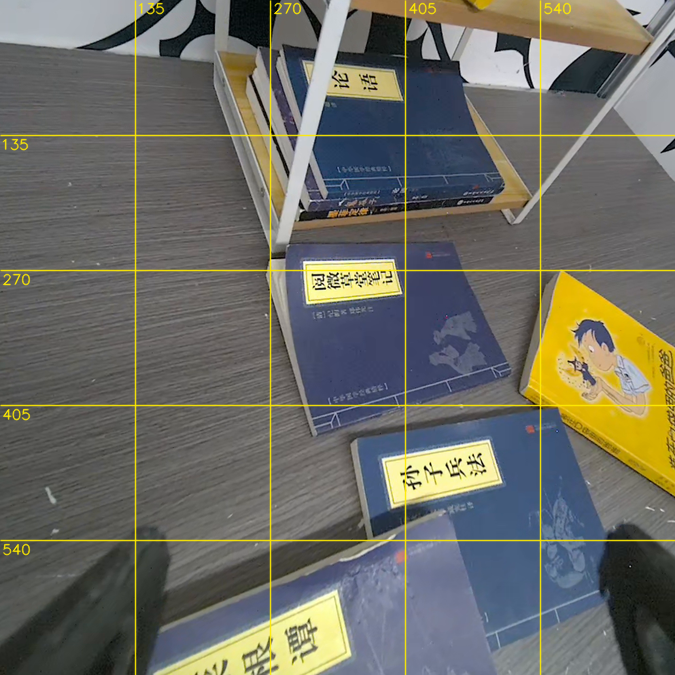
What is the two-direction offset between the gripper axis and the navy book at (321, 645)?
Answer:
left 3.0 centimeters / down 17.2 centimeters
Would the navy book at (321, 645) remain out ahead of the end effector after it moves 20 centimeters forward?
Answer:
no
